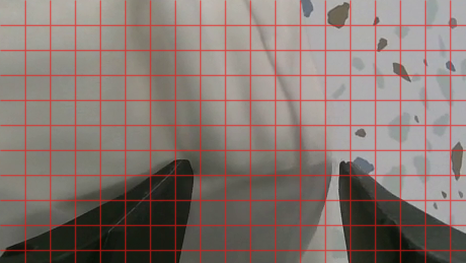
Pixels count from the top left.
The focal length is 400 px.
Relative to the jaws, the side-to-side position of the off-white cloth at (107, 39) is 5 centimetres left.
